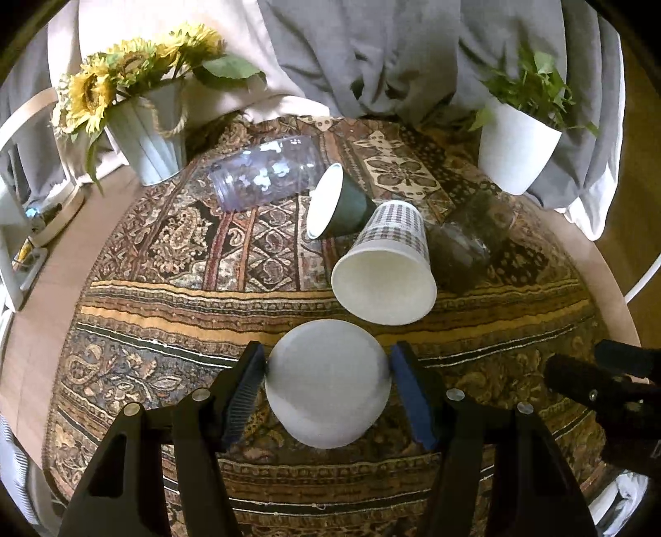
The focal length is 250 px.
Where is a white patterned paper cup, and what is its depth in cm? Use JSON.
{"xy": [384, 282], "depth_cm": 16.5}
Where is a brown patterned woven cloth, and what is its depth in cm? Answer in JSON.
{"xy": [186, 280], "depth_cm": 21.8}
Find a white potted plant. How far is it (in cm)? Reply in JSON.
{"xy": [510, 114], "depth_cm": 23.4}
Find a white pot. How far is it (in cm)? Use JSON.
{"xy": [517, 144], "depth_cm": 26.2}
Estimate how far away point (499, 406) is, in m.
0.148
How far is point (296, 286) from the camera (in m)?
0.216
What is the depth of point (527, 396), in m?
0.149
